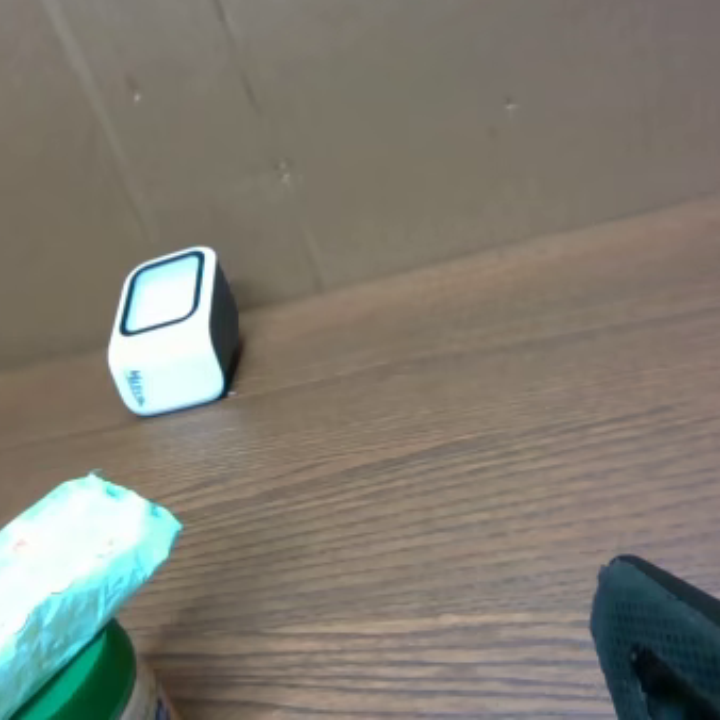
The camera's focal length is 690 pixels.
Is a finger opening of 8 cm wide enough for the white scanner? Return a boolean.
false
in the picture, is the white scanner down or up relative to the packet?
up
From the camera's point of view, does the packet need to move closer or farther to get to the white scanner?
farther
